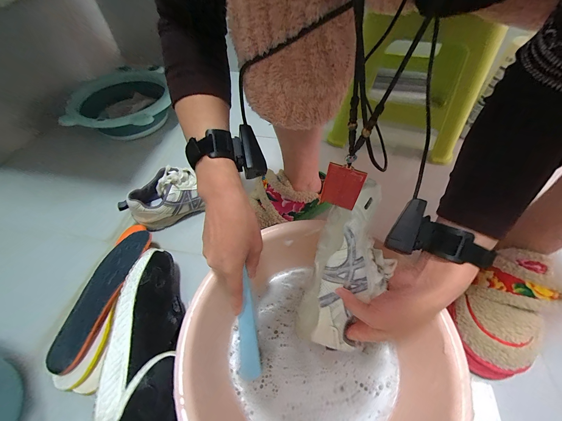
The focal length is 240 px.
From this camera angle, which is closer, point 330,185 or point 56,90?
point 330,185

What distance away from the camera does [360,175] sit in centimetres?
23.3

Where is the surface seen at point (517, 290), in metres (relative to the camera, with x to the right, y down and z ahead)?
(0.333, 0.112, 0.342)

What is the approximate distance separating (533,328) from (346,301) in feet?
0.93

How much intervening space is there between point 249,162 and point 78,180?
60.4cm

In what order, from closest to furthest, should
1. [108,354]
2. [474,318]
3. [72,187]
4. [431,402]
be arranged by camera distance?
[431,402], [108,354], [474,318], [72,187]

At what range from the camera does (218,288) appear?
1.179 feet

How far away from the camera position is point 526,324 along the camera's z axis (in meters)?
0.34

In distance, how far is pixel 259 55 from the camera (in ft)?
0.85

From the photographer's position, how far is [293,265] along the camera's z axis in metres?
0.45

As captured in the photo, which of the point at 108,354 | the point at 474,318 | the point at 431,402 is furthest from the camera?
the point at 474,318

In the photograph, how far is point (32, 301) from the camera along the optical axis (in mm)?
527

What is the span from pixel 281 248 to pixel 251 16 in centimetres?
31.6

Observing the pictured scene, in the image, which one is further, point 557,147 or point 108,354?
point 108,354

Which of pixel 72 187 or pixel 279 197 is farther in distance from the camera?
pixel 72 187

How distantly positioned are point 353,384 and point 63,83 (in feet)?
3.43

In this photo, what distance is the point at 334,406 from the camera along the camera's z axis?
336 mm

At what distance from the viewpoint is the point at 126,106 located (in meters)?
0.79

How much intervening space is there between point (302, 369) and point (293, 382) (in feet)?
0.07

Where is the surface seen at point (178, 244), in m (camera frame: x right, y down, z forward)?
(-0.224, 0.074, 0.531)

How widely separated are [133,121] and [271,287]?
1.886 ft

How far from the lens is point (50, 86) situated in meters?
0.66

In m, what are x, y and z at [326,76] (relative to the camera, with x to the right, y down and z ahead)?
(0.050, -0.146, 0.266)
